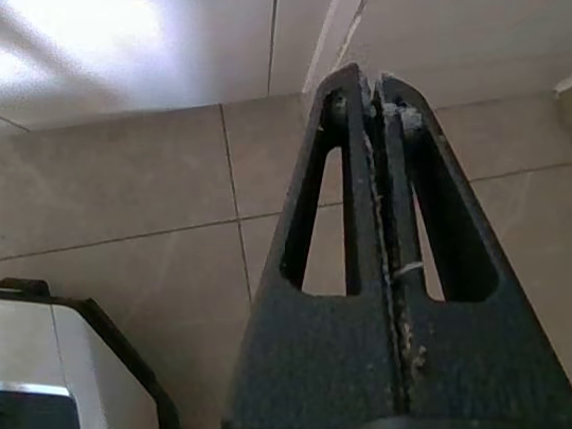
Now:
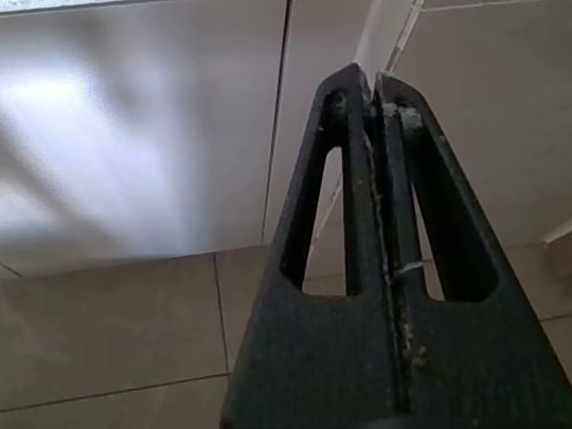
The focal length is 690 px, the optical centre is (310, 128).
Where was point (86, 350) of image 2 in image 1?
[98, 198]
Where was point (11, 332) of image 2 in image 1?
[24, 182]
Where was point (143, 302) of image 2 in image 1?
[151, 153]
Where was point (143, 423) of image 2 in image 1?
[158, 265]
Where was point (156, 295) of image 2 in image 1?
[164, 145]
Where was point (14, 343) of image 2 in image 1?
[28, 193]
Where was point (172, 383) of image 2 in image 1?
[183, 229]
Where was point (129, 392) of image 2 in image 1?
[143, 237]
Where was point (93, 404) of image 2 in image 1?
[109, 248]
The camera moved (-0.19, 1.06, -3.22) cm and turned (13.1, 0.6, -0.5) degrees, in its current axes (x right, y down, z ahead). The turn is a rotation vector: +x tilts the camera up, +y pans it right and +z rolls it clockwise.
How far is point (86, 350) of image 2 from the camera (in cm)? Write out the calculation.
In image 1: (98, 198)
Lens distortion: small
Without the rotation = (98, 198) rotated by (-13.1, -0.6, 0.5) degrees = (78, 363)
Shift in y = 363 - 350 = 13 px
Pixels from centre = 363 - 128 = 235 px
Depth = (focal length * move down - pixels from centre * move ahead) / shift = (690 * 1.06 - 235 * (-3.22)) / 13 = (731.4 - (-756.7)) / 13 = 1488.1 / 13 = 114.5 cm
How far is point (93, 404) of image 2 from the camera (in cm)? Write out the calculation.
In image 1: (109, 248)
Lens distortion: small
Without the rotation = (109, 248) rotated by (-13.1, -0.6, 0.5) degrees = (85, 419)
Shift in y = 419 - 404 = 15 px
Pixels from centre = 419 - 128 = 291 px
Depth = (focal length * move down - pixels from centre * move ahead) / shift = (690 * 1.06 - 291 * (-3.22)) / 15 = (731.4 - (-937.02)) / 15 = 1668.42 / 15 = 111.2 cm
